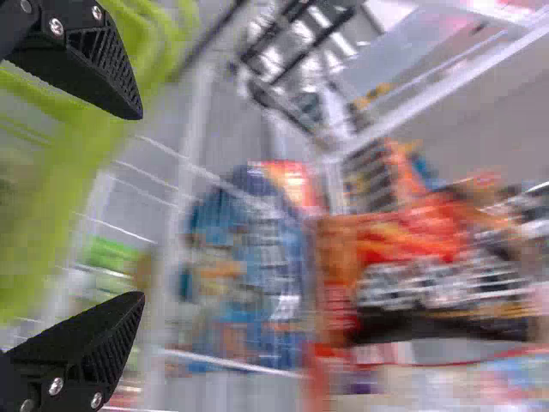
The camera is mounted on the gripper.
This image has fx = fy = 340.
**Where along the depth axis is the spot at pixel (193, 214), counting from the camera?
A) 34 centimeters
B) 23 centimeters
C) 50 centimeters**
C)

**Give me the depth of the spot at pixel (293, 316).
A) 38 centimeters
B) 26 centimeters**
A)

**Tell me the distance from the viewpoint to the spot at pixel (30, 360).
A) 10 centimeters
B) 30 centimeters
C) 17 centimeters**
A)

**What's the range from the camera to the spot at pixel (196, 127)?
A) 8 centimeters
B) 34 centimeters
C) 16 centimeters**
B)

